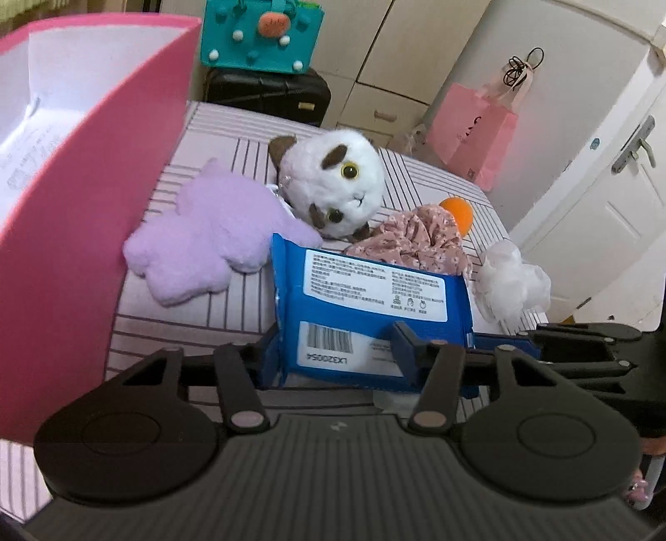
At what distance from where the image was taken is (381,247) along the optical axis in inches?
8.23

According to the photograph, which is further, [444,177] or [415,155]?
[415,155]

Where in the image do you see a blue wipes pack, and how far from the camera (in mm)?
[375,287], 171 mm

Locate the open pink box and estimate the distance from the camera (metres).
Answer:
(92, 187), 0.090 metres

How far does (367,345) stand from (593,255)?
1.225 m

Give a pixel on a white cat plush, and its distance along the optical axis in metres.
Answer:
(337, 183), 0.187 metres

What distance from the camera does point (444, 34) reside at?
0.847m

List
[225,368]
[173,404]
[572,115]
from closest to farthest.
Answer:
1. [173,404]
2. [225,368]
3. [572,115]

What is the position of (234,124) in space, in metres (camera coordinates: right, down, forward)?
(-0.104, -0.135, 0.284)

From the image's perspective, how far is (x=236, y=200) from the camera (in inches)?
6.87

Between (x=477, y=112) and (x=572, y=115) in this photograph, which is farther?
(x=477, y=112)

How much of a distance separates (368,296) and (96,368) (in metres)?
0.147

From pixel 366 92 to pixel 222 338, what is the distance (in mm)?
1081

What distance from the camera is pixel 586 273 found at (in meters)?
0.993

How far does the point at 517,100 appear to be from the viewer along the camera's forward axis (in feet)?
2.322

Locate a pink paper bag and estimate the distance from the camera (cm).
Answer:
[475,129], 80.7 cm

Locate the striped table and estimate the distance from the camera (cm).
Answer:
[175, 316], 15.3 cm

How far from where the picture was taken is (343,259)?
174 millimetres

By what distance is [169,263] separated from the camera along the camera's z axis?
14.2 cm

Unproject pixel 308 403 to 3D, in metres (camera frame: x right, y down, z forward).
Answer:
(-0.015, 0.078, 0.153)

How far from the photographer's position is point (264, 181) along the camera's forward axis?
0.248m

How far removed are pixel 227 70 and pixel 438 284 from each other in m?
0.770

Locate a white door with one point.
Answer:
[604,200]
